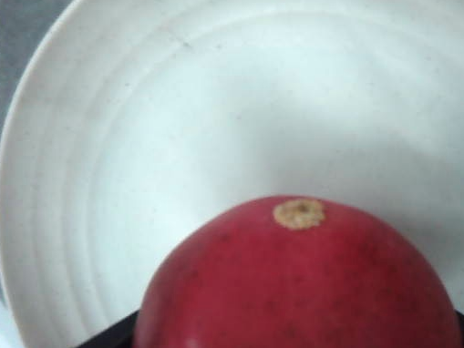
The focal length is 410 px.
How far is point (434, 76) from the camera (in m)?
0.112
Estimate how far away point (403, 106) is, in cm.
11.7
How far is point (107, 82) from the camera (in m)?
0.124
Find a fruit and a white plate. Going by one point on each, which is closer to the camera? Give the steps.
Fruit: pixel (294, 318), depth: about 6.9 cm
White plate: pixel (422, 111), depth: about 11.6 cm
Depths: 6.9 < 11.6
Closer: fruit
